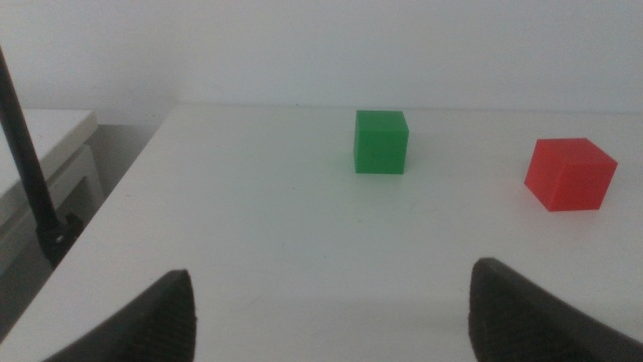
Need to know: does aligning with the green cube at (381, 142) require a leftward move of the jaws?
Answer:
no
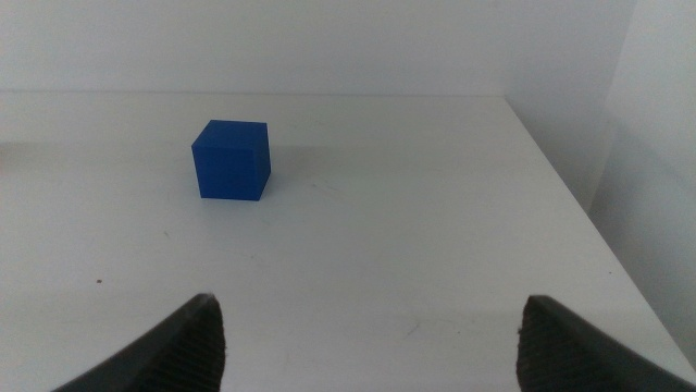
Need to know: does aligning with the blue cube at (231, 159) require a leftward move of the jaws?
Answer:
yes
